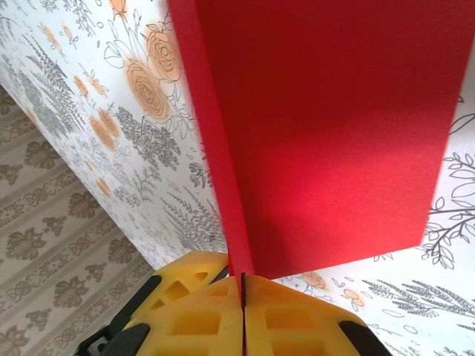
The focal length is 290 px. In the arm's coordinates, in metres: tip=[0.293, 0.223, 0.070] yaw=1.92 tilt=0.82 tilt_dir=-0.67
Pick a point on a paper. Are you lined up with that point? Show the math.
Paper: pixel (334, 126)
Going straight down, the gripper lands at: (319, 202)
Offset right in the image ~ -0.004 m
Offset up in the image ~ 0.033 m
Image right, in the arm's axes = (cos(yaw), sin(yaw)) = (cos(1.92), sin(1.92)) = (-0.342, 0.940)
Image up, in the arm's axes = (-sin(yaw), cos(yaw)) = (-0.940, -0.342)
Move = offset right * image right + offset up * image up = -0.004 * (-0.342, 0.940) + 0.033 * (-0.940, -0.342) = (-0.030, -0.015) m
New position = tip + move = (0.293, 0.223) + (-0.030, -0.015) = (0.263, 0.208) m
Length of the move = sqrt((-0.030)**2 + (-0.015)**2) = 0.034 m
Lined up (within 0.02 m)? 0.034 >= 0.02, so no
